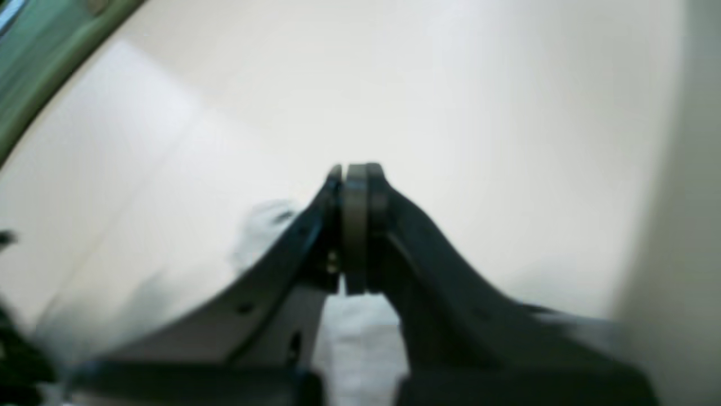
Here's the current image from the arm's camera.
The table at pixel 450,84 appears at a camera distance of 29.1 cm.
From the spot at pixel 116,232 to the table at pixel 450,84 it is 36.4 cm.
The z-distance from the camera to the spot at pixel 338,339 is 22.9 cm.
Looking through the camera, the spot at pixel 99,44 is about 45.8 cm away.
In this image, the depth of the spot at pixel 258,60 is roughly 36.1 cm.
The real-world distance between the spot at pixel 338,339 and the spot at pixel 448,104 is approximately 22.2 cm.
